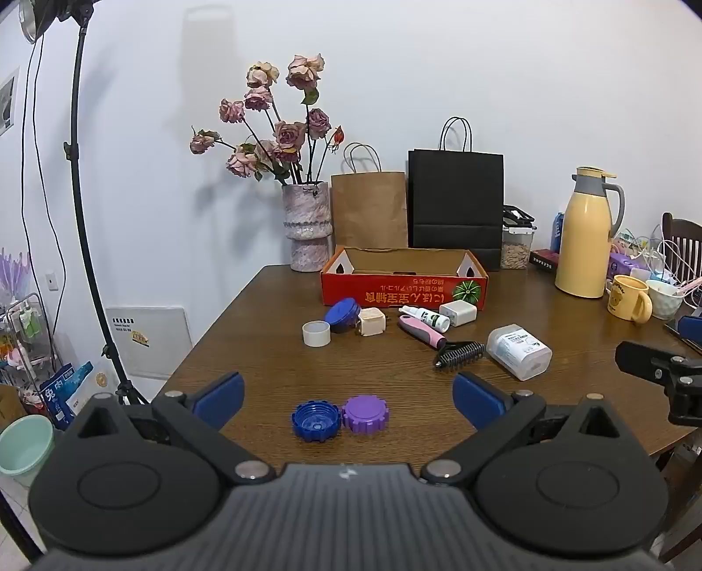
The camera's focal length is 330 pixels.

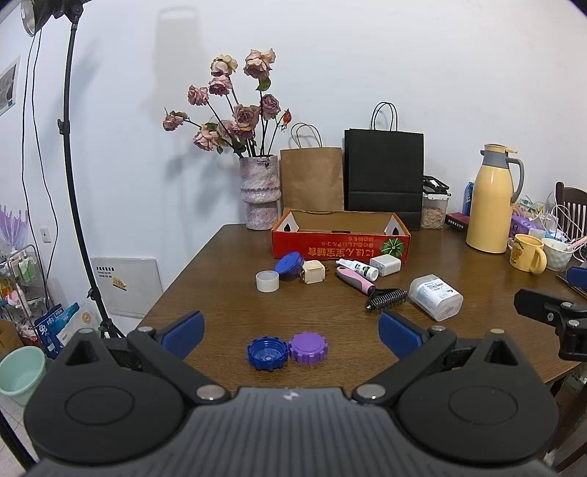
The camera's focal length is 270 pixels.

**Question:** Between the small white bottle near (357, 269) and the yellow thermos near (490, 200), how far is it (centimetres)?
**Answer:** Estimated: 44.8 cm.

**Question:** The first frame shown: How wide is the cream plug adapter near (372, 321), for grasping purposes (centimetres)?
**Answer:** roughly 4.8 cm

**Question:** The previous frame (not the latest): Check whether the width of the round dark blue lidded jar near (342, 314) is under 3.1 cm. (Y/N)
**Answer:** N

